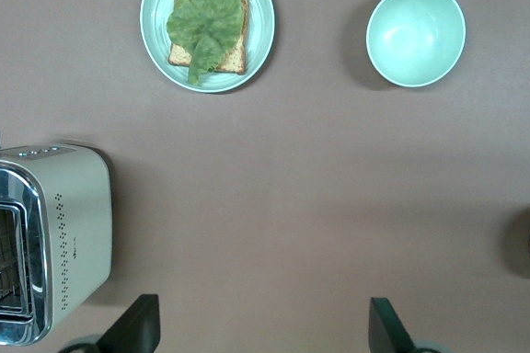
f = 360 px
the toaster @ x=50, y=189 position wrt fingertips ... 29 cm left, 3 cm up, 28 cm forward
